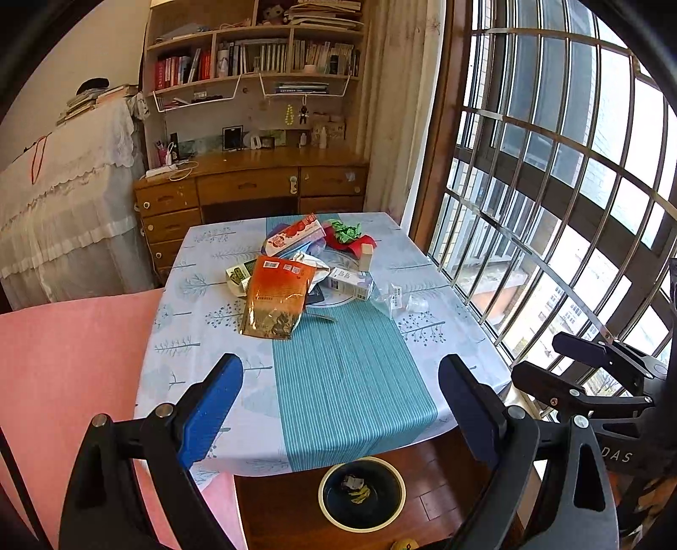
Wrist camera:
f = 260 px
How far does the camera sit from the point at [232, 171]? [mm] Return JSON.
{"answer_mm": 1018}
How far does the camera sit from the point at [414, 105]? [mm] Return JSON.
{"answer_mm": 753}
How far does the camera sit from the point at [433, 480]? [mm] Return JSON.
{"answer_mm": 729}
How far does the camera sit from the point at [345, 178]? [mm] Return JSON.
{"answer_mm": 1190}
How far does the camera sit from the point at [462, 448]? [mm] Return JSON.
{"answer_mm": 830}
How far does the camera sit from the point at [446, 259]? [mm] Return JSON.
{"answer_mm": 1135}
